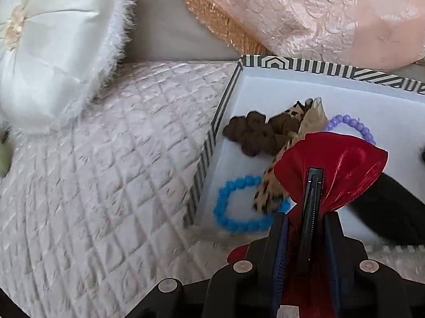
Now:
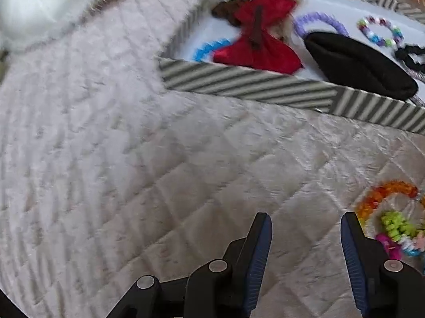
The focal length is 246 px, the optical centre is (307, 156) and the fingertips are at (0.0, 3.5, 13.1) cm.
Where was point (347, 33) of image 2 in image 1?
[374, 141]
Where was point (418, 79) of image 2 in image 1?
out of view
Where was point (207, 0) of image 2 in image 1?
[220, 118]
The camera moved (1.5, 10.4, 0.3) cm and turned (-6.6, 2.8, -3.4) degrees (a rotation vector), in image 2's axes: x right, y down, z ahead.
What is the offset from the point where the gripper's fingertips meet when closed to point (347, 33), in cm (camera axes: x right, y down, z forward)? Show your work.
In image 1: (374, 141)
Lens distortion: too large to triangulate
Depth by eye ≈ 26.8 cm
Right of the camera ≈ 4.8 cm
Down from the camera ≈ -14.9 cm
Offset = (right, down, depth) - fingertips = (4.8, -14.9, 26.8) - (0.0, 3.5, 13.1) = (4.8, -18.4, 13.7) cm
Between the fingers? no
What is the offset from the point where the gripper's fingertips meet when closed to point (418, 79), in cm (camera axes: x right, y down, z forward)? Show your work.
In image 1: out of view, so can't triangulate
Depth by eye ≈ 26.2 cm
Right of the camera ≈ 13.2 cm
Down from the camera ≈ -9.2 cm
Offset = (right, down, depth) - fingertips = (13.2, -9.2, 26.2) - (0.0, 3.5, 13.1) = (13.2, -12.7, 13.1) cm
Between the fingers? no
